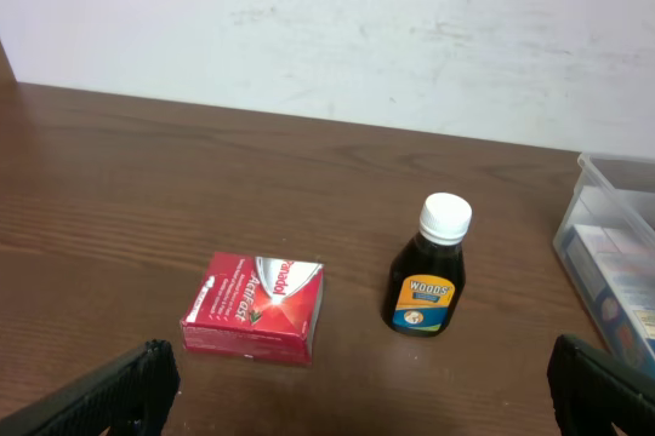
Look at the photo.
Going to the bottle near 427,279 and then back again, does the gripper move leftward first, in the camera's view? -> no
Measuring x from the photo's centre, increasing to the right, is the bottle near 427,279's horizontal error negative or positive? -> positive
